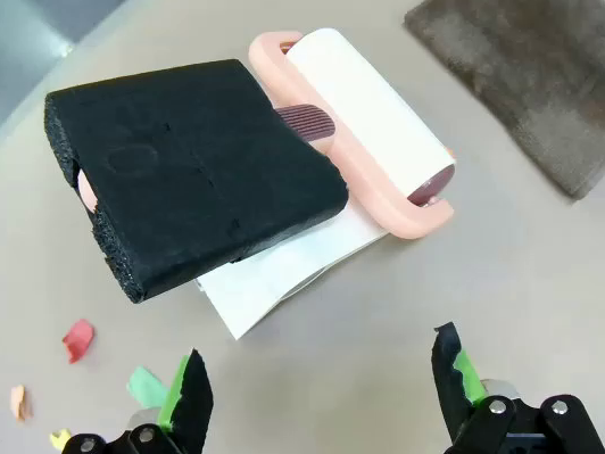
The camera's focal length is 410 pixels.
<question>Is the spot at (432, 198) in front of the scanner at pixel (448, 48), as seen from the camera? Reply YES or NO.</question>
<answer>This photo doesn't show any scanner.</answer>
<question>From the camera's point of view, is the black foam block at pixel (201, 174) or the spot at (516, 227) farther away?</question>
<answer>The spot at (516, 227), by depth.</answer>
